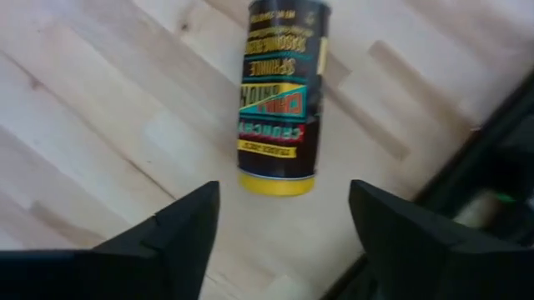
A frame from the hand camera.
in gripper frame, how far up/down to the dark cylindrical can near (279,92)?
up by 33 mm
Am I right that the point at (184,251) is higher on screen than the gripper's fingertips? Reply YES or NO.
NO
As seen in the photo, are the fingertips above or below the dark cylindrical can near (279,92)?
below
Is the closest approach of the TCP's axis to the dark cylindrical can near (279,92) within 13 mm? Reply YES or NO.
NO
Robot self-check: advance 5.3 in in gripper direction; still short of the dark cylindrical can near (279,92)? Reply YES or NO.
NO
